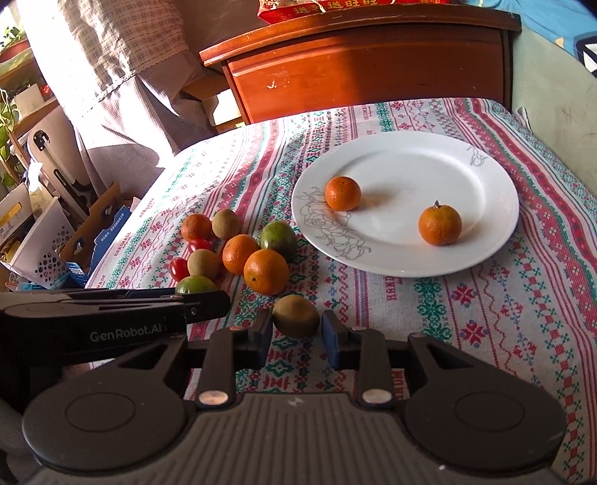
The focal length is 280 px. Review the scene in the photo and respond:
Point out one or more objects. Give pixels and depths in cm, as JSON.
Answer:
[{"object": "tan fruit", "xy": [296, 315], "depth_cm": 14.2}, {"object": "plate", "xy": [485, 238], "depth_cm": 16.3}]

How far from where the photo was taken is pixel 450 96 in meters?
0.325

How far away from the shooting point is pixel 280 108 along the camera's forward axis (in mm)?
408

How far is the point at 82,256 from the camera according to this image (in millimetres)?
506

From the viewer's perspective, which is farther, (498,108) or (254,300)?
(498,108)

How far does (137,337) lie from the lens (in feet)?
0.344

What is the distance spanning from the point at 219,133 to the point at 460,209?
0.575 meters

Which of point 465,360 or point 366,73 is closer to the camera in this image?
point 465,360

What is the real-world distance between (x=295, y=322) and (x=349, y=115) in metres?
0.333

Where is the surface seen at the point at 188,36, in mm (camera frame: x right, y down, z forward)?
(-332, -669, 627)

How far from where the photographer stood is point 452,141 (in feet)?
0.815

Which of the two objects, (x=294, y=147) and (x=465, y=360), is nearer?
(x=465, y=360)

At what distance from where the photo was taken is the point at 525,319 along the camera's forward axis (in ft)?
0.411

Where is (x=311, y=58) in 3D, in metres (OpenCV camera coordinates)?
(0.024, -0.281, 0.335)

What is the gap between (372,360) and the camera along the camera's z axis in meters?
0.074

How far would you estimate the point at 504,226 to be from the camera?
0.161 metres

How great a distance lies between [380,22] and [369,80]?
97mm

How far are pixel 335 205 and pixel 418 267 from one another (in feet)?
0.289
